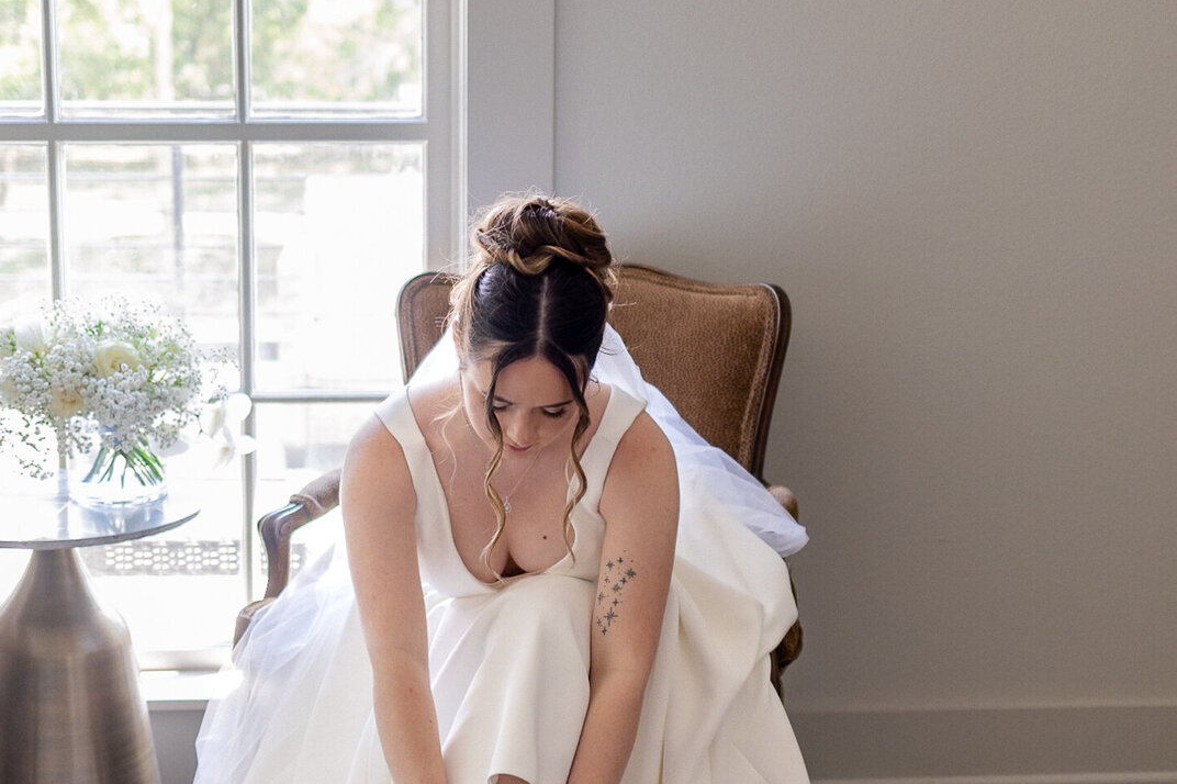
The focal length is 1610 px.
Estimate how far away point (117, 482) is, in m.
2.56
